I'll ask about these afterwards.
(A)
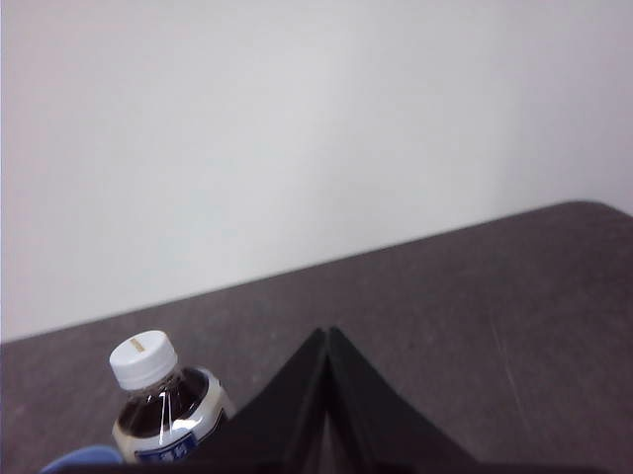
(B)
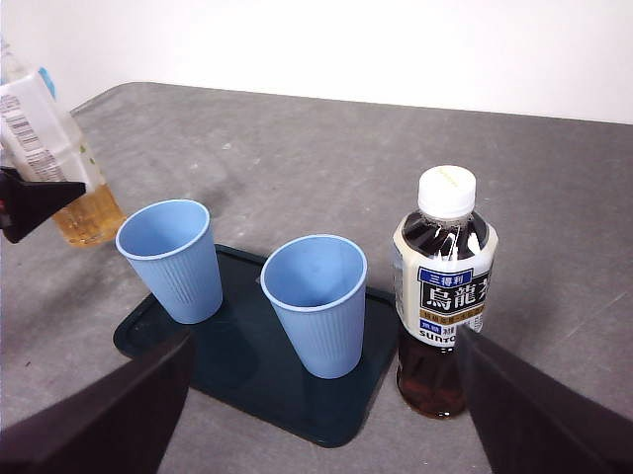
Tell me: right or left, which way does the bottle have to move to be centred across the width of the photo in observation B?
left

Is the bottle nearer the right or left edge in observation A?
left

